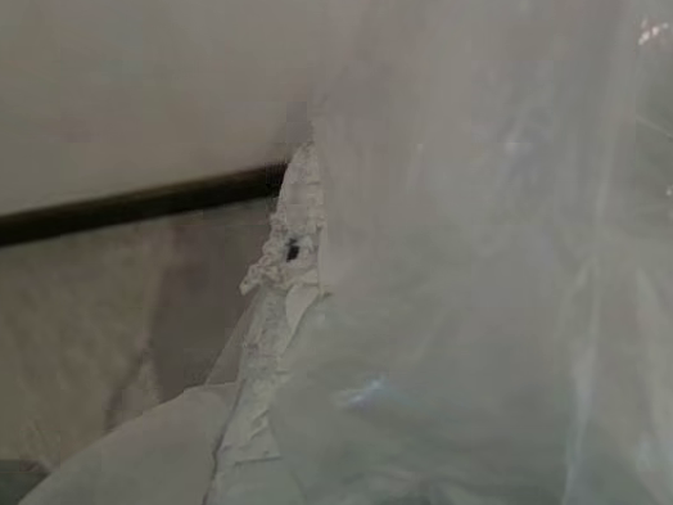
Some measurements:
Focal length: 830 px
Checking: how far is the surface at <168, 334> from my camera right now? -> 76.6cm.
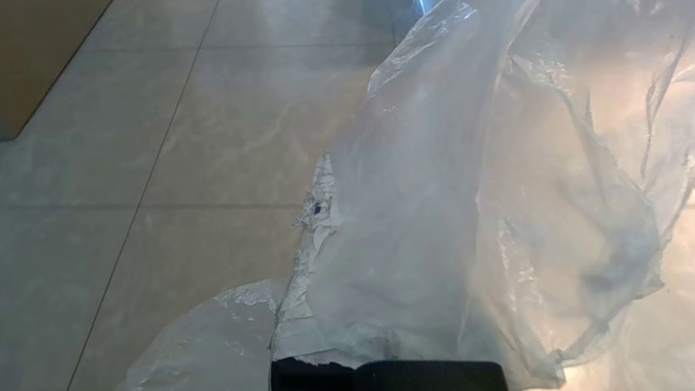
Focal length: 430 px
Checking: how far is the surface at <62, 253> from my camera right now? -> 87.3cm.
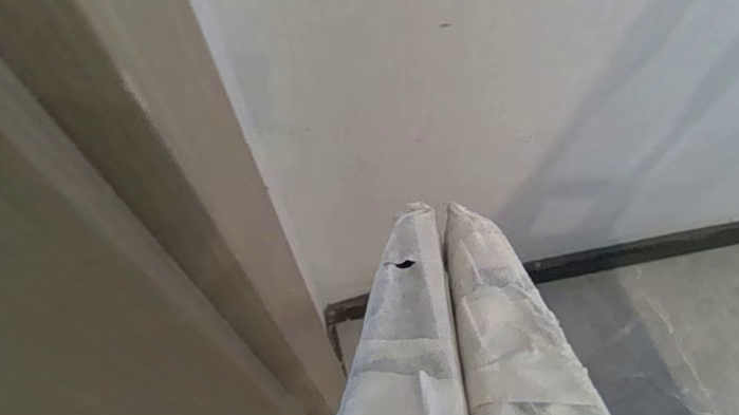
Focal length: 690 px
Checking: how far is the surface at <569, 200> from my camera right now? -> 59.5cm.
